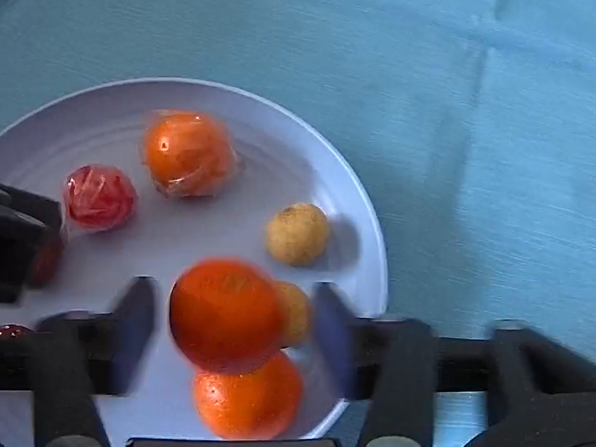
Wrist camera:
The width across the round orange at (189, 158) works out to 0.04m.
The camera sees the round orange at (189, 158) at a depth of 0.24m.
The camera sees the plate at a depth of 0.25m.
